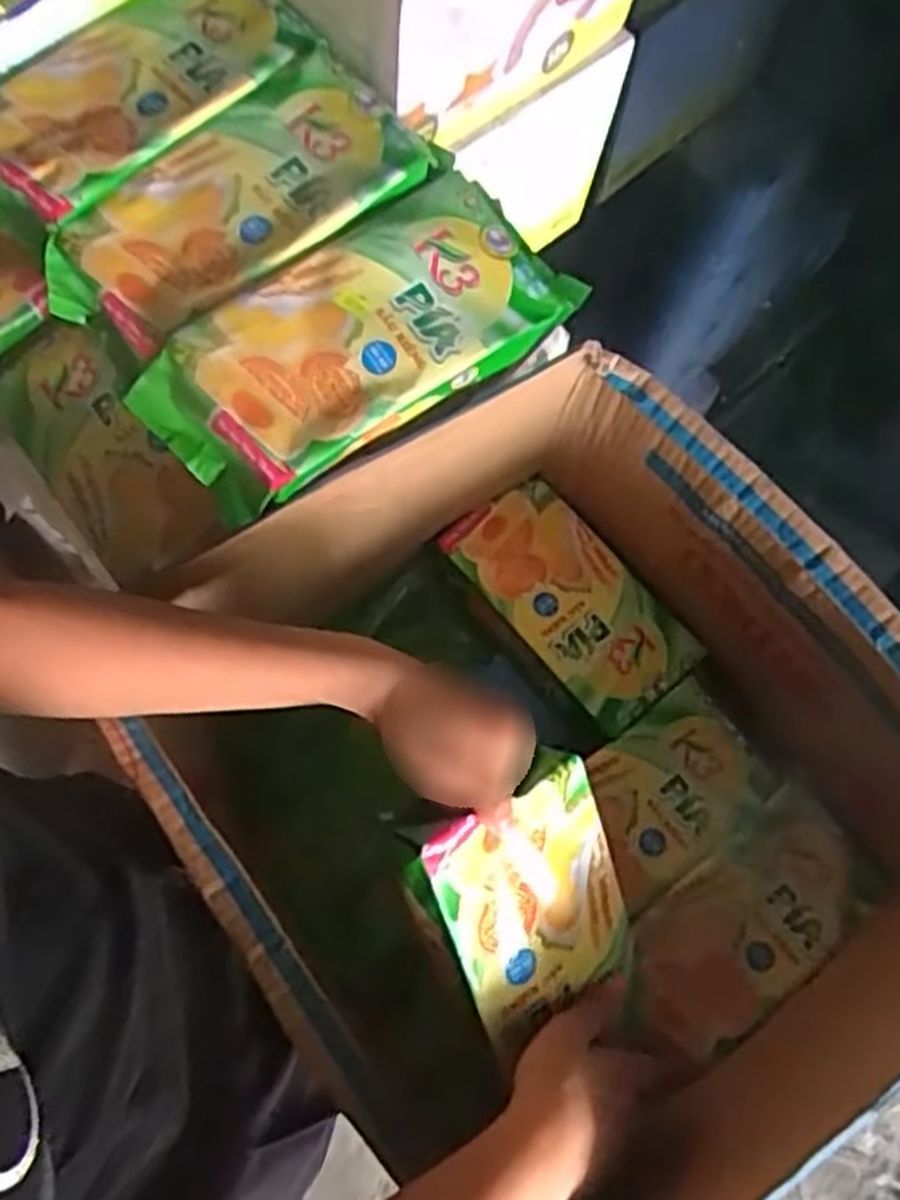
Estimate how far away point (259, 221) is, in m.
0.514
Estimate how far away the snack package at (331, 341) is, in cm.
53.1
